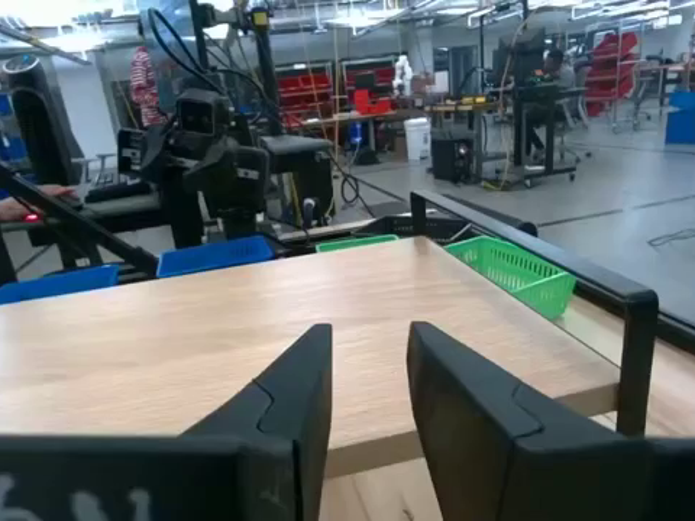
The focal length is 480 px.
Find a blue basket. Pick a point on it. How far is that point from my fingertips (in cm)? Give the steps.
Where the fingertips would meet: at (370, 343), depth ≈ 10.9 cm
Blue basket: at (249, 251), depth ≈ 76.6 cm
Ahead = object depth − fingertip depth = 76.6 − 10.9 = 65.7 cm
Right of the fingertips ≈ -13.0 cm
Down from the fingertips ≈ -3.7 cm
Total distance = √(ahead² + right² + down²) = √(65.7² + (-13.0)² + (-3.7)²) = 67.1 cm
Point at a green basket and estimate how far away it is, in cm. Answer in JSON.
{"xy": [529, 277], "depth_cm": 55.7}
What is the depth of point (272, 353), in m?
0.246
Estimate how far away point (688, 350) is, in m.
0.420
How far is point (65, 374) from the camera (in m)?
0.248
